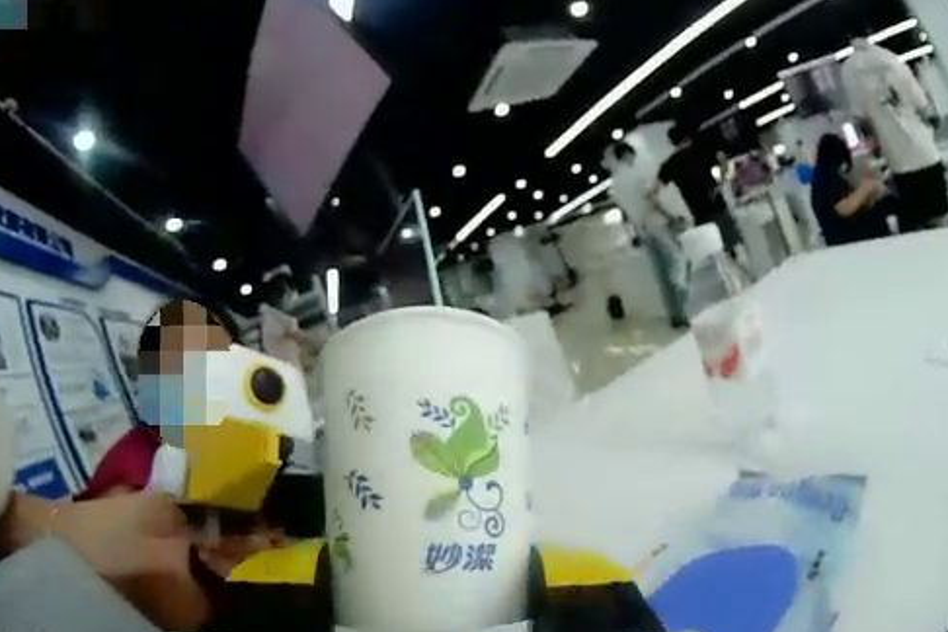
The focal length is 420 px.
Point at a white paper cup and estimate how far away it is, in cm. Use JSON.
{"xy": [424, 467], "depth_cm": 9.0}
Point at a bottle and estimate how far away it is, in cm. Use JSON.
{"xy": [732, 346], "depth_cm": 23.8}
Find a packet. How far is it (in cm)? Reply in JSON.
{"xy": [755, 568], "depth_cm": 14.2}
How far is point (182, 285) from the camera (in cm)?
351.0
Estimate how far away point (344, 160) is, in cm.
63.9
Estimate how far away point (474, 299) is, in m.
4.738
